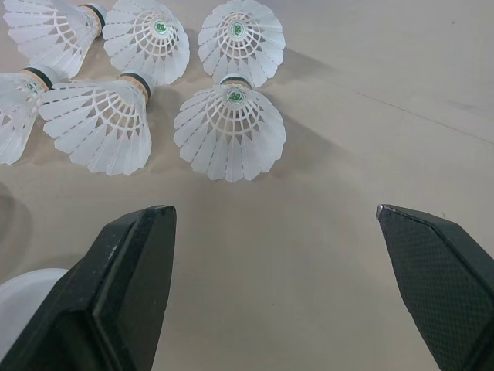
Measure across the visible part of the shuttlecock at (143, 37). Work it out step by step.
Physical span ≈ 7.1 cm
Edges: (106, 22), (189, 56)
Span in pixels = √((189 - 106)² + (56 - 22)²) = 90 px
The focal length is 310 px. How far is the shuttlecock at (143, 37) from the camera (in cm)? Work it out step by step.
Depth = focal length × physical span / span in pixels = 310 × 7.1 / 90 = 24.5 cm
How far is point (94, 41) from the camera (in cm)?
26.0
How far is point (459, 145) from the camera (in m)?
0.206
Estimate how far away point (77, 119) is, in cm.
19.4
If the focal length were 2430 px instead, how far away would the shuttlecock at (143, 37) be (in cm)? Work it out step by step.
Depth = focal length × physical span / span in pixels = 2430 × 7.1 / 90 = 191.7 cm
